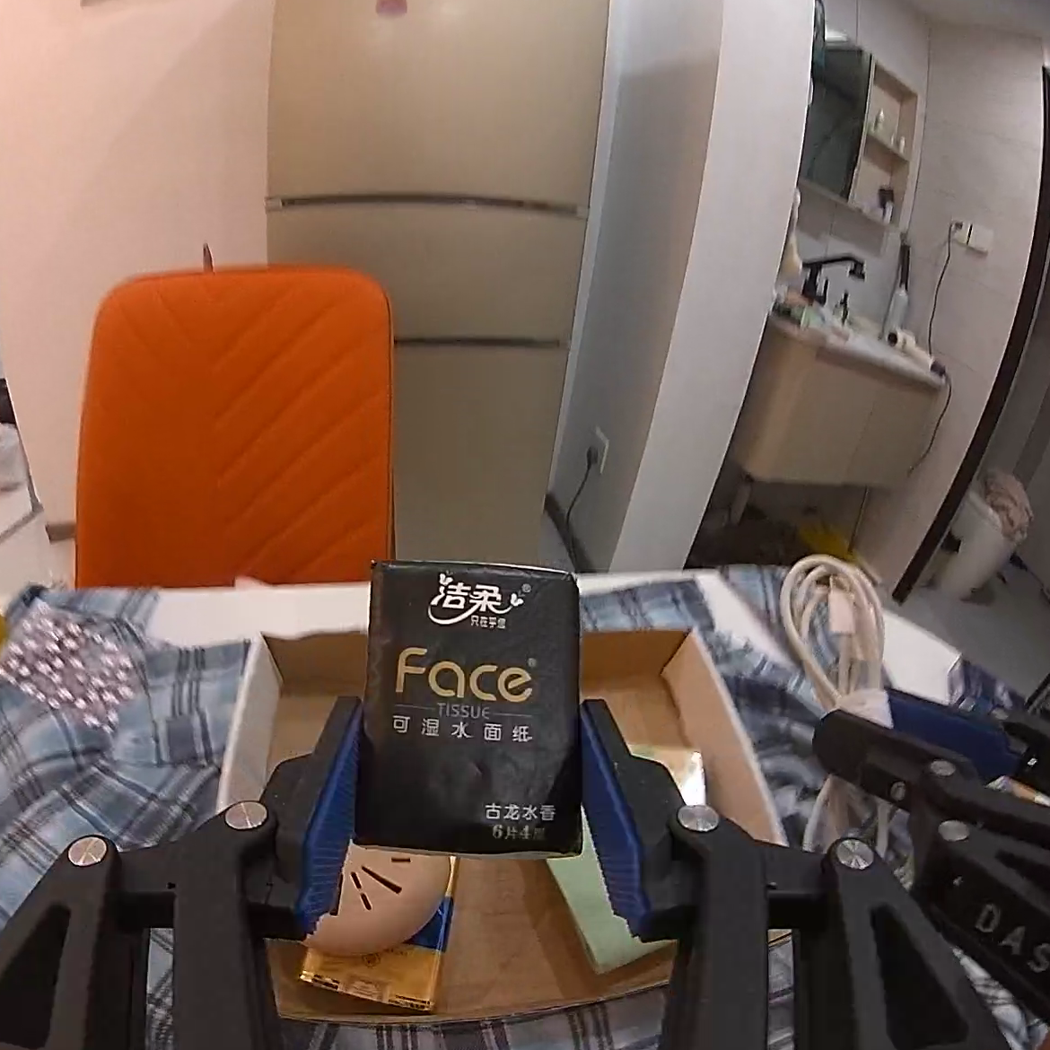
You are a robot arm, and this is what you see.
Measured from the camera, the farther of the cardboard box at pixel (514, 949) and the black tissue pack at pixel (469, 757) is the cardboard box.
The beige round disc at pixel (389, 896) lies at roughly 0.180 m from the camera.
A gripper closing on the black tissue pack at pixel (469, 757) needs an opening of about 0.041 m.
